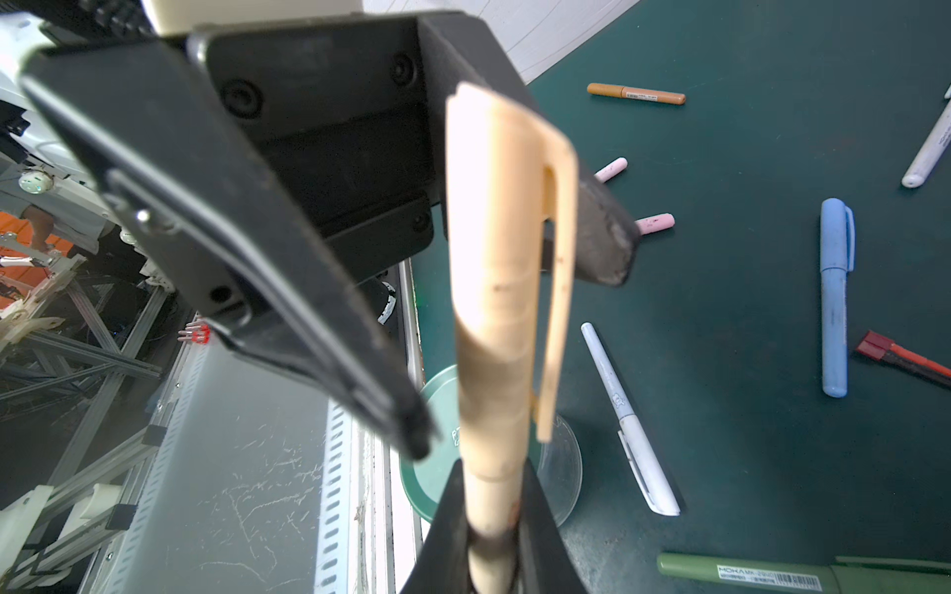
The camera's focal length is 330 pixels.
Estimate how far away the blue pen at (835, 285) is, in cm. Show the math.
Real size ≈ 13.7 cm
Opposite edges: (833, 396), (838, 199)
Size in the image = √((838 - 833)² + (396 - 199)²) = 197 px
Depth = focal length · real size / size in the image = 330 · 13.7 / 197 = 22.9 cm
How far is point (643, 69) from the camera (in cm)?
44.4
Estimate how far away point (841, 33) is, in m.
0.326
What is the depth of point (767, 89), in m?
0.334
